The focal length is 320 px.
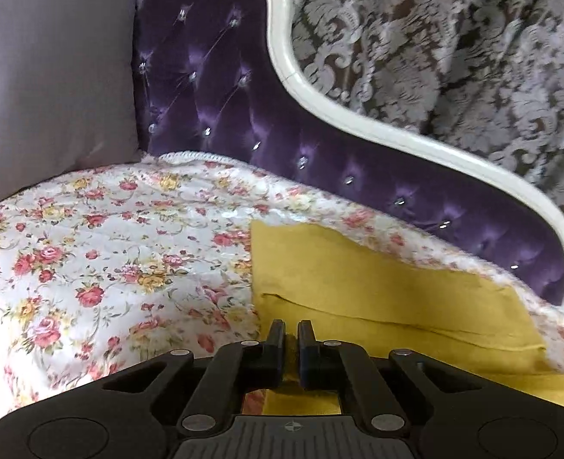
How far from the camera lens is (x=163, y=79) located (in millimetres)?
539

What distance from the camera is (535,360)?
12.01 inches

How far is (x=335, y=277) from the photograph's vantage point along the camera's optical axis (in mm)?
352

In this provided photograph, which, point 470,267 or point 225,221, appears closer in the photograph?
point 225,221

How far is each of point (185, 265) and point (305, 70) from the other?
0.47 m

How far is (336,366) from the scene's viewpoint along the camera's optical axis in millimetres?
94

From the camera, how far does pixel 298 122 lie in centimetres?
58.2

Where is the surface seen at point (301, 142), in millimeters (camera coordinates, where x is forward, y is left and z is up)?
(586, -36, 164)

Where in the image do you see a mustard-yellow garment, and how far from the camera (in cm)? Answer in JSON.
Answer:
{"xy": [386, 294], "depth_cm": 35.3}

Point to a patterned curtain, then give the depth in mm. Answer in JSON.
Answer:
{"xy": [489, 54], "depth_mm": 441}

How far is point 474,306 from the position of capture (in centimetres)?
38.8

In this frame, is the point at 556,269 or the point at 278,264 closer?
the point at 278,264

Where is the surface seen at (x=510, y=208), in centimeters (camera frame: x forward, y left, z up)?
(50.4, -43.9, 4.9)

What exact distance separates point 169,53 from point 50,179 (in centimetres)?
32.4

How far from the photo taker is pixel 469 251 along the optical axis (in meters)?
0.54

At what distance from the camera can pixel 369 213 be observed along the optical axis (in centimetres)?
52.1

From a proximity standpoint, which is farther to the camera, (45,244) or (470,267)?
(470,267)

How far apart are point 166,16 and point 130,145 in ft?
0.88

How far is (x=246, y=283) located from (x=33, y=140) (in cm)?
33.2

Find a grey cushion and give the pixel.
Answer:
[34, 88]
